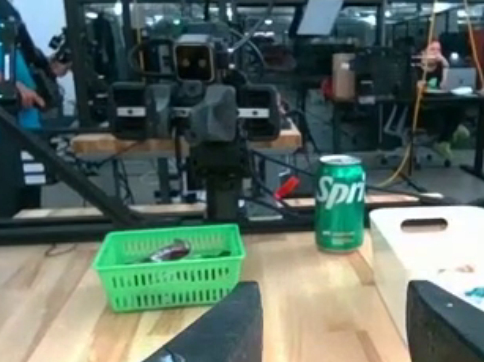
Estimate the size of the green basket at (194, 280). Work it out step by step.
Real span ≈ 14.0 cm
Opposite edges: (99, 273), (242, 262)
Span in pixels = √((242 − 99)² + (273 − 262)²) = 143 px
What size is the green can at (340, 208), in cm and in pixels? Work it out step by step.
Real span ≈ 12.4 cm
Opposite edges: (340, 155), (340, 251)
Span in pixels = 251 − 155 = 96 px
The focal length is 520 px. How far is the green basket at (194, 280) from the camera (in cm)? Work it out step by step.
Distance = focal length × real span / span in pixels = 520 × 14.0 / 143 = 50.9 cm
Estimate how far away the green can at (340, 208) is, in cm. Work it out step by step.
Distance = focal length × real span / span in pixels = 520 × 12.4 / 96 = 67.2 cm
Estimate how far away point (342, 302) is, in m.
0.544
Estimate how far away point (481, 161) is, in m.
4.440
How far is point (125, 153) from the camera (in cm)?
169.5
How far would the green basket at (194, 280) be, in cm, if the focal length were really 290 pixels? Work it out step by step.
Distance = focal length × real span / span in pixels = 290 × 14.0 / 143 = 28.4 cm
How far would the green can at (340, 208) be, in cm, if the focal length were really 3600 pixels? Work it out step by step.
Distance = focal length × real span / span in pixels = 3600 × 12.4 / 96 = 465.0 cm
